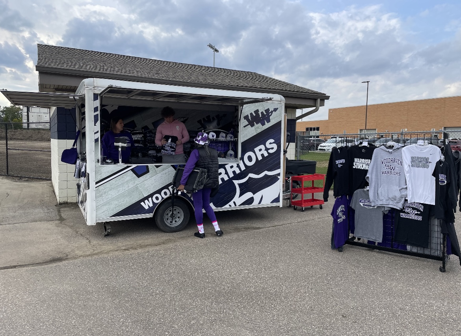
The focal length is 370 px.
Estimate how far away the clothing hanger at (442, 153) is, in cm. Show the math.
Opposite edges: (441, 146), (442, 161)
Actual size ≈ 19.6 cm
Size in pixels = √((442 - 441)² + (161 - 146)²) = 15 px
Depth = focal length · actual size / size in pixels = 370 · 19.6 / 15 = 483.5 cm
